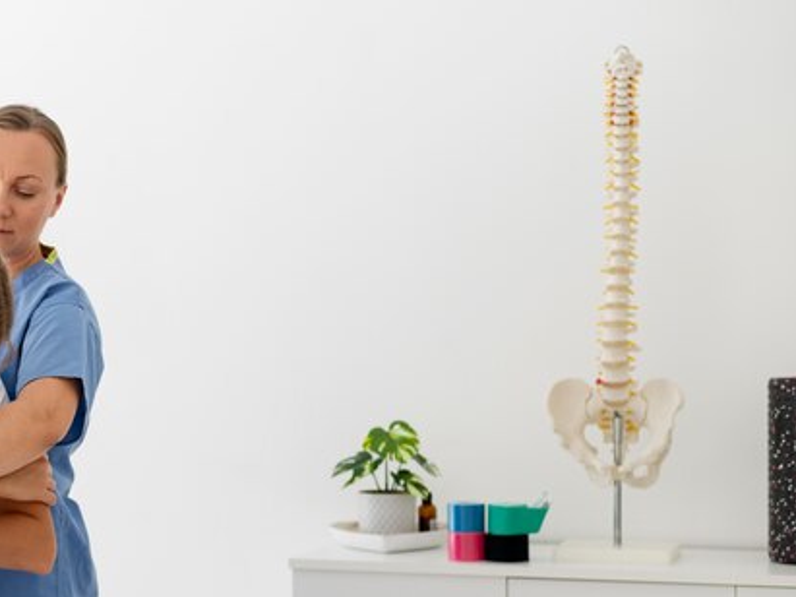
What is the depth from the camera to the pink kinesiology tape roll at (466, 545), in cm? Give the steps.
Edge pixels: (447, 546), (485, 546)
Physical span parallel to the image plane ~ 6.4 cm
Span in the image = 485 - 447 = 38 px
Focal length ~ 1450 px
Distance = focal length * physical span / span in the image = 1450 * 6.4 / 38 = 244.2 cm
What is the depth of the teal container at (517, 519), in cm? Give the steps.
Edge pixels: (486, 518), (545, 518)
Physical span parallel to the image plane ~ 9.9 cm
Span in the image = 545 - 486 = 59 px
Distance = focal length * physical span / span in the image = 1450 * 9.9 / 59 = 243.3 cm
